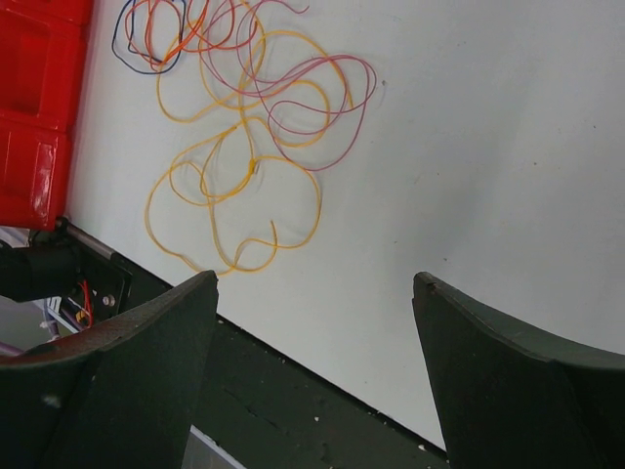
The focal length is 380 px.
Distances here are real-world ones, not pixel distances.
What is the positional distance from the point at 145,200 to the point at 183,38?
174 millimetres

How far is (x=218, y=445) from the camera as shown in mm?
382

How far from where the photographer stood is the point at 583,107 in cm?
24.0

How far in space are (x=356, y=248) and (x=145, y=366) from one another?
9.28 inches

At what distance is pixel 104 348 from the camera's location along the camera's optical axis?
7.7cm

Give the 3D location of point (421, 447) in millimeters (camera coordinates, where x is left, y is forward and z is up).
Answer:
(-81, 292, -162)

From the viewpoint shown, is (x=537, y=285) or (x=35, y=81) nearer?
(x=537, y=285)

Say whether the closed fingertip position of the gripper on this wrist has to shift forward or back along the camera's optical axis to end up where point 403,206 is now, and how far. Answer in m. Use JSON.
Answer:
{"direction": "forward", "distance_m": 0.144}

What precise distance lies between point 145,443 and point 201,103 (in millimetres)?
352

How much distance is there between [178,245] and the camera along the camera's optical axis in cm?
40.1

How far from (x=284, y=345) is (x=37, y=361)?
29.2cm

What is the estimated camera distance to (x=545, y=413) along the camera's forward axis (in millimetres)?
63

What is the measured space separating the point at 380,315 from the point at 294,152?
156mm

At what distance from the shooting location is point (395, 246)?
29.7 cm

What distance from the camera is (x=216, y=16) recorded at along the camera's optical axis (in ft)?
1.206

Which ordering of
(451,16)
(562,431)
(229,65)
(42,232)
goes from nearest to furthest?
(562,431) → (451,16) → (229,65) → (42,232)

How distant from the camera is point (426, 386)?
290 mm

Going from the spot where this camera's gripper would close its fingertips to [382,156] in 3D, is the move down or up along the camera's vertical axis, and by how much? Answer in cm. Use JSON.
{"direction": "up", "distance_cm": 8.0}

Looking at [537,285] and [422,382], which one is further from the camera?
[422,382]

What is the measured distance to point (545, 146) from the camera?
250mm

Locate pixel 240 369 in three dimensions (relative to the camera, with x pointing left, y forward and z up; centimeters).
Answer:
(7.3, 36.7, -12.8)

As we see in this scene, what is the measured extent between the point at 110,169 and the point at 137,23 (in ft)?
0.541

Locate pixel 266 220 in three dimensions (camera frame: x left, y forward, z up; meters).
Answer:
(0.047, 0.350, 0.015)

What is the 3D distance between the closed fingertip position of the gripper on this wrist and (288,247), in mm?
187

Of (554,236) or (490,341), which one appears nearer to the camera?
(490,341)

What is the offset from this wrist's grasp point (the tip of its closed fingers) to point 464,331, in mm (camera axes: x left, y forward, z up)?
(-39, -52, -7)

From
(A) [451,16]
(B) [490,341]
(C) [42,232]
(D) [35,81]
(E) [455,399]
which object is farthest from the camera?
(C) [42,232]
